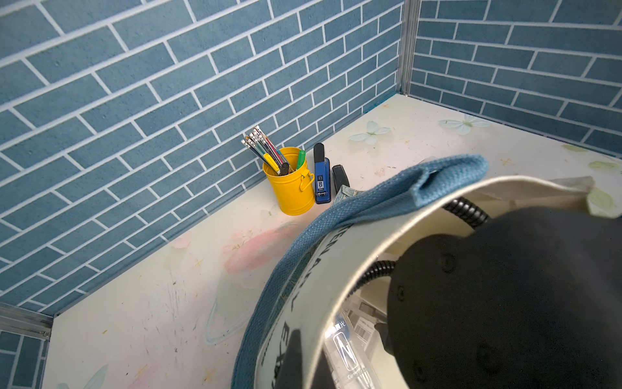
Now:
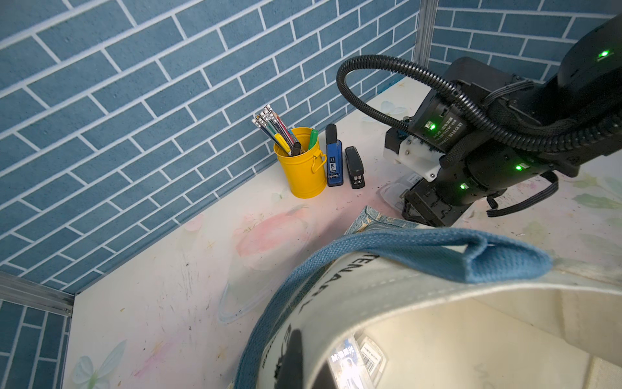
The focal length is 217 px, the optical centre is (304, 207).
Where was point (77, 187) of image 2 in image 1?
[61, 205]
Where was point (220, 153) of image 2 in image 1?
[210, 170]
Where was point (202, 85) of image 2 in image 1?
[193, 106]
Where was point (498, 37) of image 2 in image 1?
[471, 65]
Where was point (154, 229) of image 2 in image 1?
[141, 247]
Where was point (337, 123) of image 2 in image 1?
[325, 141]
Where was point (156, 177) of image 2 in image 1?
[144, 194]
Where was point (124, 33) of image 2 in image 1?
[116, 58]
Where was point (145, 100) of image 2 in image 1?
[134, 120]
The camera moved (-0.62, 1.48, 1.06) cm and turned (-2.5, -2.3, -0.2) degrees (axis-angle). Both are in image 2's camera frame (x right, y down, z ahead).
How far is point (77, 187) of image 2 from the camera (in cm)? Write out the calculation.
Match in image 1: (61, 205)
Lens distortion: small
Corrected for the turn = (61, 205) rotated by (2.5, 2.3, 0.2) degrees = (80, 195)
Disparity in y = 195 − 187 = 8 px, too small to triangulate
Depth ≈ 43.7 cm
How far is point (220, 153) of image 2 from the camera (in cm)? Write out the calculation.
Match in image 1: (210, 170)
Lens distortion: small
Corrected for the turn = (210, 170) rotated by (2.5, 2.3, 0.2) degrees = (220, 161)
Disparity in y = 161 − 153 = 8 px, too small to triangulate
Depth ≈ 55.1 cm
